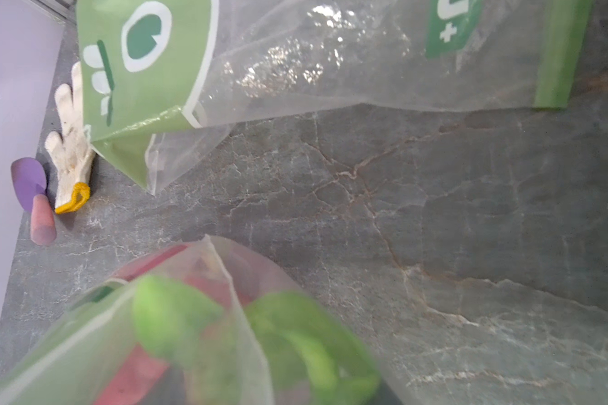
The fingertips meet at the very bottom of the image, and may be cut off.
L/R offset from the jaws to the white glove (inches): 10.7 left
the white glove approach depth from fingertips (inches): 13.5
